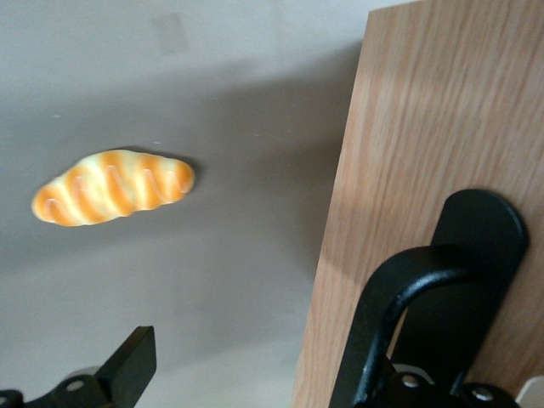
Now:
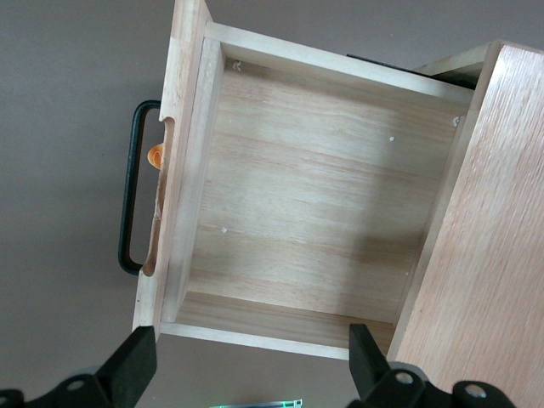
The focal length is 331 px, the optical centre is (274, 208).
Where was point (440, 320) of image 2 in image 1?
out of view
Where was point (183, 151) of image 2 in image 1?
out of view
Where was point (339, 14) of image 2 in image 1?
out of view
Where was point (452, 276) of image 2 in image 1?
out of view
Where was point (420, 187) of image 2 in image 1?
out of view
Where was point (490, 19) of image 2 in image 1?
out of view
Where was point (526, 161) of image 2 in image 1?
out of view
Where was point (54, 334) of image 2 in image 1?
out of view
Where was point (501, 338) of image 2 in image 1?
out of view
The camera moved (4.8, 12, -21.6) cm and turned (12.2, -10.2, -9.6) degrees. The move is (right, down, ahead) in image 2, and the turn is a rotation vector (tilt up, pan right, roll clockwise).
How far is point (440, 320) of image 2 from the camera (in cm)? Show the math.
Match in image 1: out of view, so can't triangulate
Depth by eye ≈ 28.3 cm
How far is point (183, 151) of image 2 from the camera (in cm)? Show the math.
Match in image 1: out of view, so can't triangulate
Depth by eye ≈ 27.1 cm
